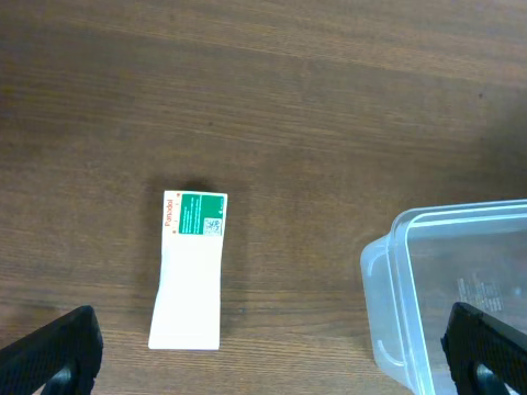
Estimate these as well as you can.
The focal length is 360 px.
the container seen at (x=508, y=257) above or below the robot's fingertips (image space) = above
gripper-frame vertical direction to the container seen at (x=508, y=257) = down
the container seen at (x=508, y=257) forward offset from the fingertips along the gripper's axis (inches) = 8.4
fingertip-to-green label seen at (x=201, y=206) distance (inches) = 8.0
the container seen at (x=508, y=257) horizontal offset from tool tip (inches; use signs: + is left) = -8.9
